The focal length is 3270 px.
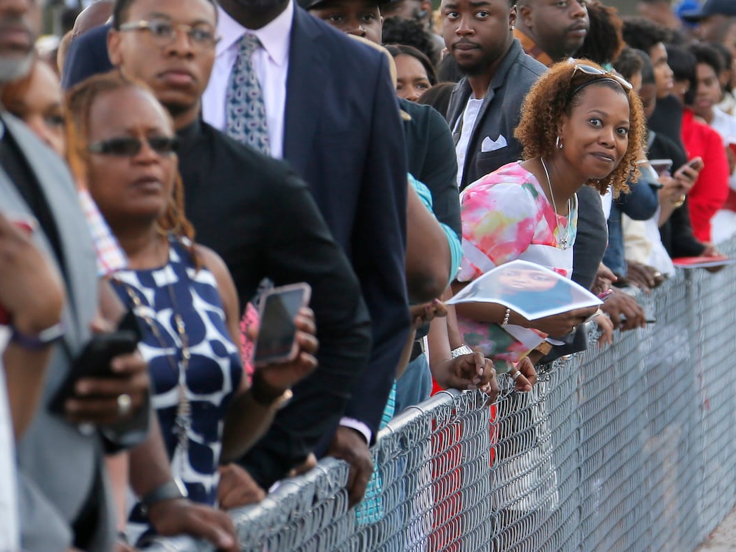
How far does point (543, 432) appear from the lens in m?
8.72

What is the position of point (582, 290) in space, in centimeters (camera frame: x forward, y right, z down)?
(799, 52, 4)

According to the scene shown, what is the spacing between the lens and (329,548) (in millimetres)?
5763

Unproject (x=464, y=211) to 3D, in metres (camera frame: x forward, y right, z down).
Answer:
(9.39, 0.28, -0.18)

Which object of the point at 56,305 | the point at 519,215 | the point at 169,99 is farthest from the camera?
the point at 519,215

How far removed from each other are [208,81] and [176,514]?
1458 millimetres

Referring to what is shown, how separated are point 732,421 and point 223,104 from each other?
843 centimetres

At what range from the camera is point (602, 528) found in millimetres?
9966

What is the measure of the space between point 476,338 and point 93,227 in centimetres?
444

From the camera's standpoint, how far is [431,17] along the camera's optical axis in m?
14.4

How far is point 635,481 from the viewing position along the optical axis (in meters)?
11.0

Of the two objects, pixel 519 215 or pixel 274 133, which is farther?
pixel 519 215

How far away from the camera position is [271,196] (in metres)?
5.87

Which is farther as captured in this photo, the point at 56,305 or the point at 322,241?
the point at 322,241

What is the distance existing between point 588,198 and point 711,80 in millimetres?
5540

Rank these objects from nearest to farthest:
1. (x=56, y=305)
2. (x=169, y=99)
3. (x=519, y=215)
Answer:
1. (x=56, y=305)
2. (x=169, y=99)
3. (x=519, y=215)

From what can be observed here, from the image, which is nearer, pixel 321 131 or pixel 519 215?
pixel 321 131

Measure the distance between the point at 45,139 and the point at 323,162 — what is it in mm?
1765

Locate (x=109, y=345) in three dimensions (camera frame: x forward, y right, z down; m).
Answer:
(4.12, -0.32, 0.09)

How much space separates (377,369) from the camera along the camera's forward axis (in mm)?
6565

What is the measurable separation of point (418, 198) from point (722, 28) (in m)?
12.8

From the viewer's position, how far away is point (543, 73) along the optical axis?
1110cm

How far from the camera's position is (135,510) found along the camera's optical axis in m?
5.22
